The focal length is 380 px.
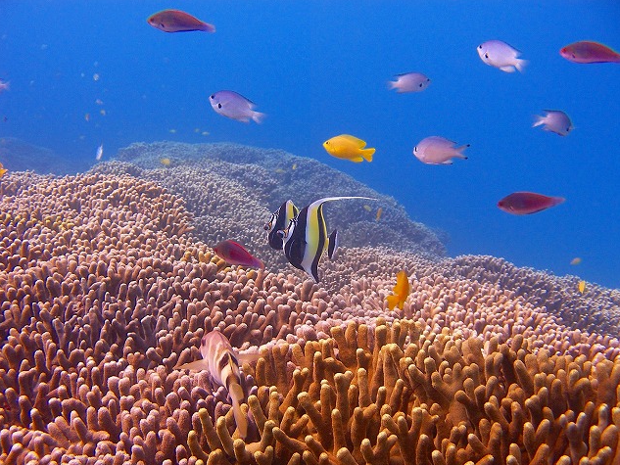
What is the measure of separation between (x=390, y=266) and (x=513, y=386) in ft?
15.1

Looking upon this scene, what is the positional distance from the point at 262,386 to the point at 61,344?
1861 mm

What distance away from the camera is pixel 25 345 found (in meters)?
3.03

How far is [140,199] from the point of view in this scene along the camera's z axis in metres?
6.49

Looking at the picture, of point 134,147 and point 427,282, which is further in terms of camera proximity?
point 134,147

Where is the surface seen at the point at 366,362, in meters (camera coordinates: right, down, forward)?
(0.34, 0.78, 2.30)

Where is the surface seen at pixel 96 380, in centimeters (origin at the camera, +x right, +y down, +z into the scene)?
(-153, 106, 275)

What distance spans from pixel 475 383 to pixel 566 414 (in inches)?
17.0

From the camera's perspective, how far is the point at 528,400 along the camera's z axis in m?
1.87

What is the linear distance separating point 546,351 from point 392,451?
113 centimetres

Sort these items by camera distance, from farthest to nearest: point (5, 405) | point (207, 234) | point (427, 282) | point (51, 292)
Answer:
point (207, 234) → point (427, 282) → point (51, 292) → point (5, 405)

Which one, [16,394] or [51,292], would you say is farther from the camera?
[51,292]

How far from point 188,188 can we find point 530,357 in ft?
25.9

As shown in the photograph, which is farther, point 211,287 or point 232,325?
point 211,287

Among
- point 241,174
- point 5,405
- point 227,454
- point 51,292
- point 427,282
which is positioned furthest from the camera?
point 241,174

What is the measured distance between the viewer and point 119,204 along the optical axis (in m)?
6.32

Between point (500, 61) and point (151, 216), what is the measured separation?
689 cm

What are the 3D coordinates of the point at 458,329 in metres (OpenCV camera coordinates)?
(1.55, 1.01, 3.97)

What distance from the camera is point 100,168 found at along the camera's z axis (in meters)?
10.2

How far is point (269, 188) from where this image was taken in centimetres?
1285

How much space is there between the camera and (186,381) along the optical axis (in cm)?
259

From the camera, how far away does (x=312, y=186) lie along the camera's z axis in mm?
14388

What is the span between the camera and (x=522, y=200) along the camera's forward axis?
5199 mm
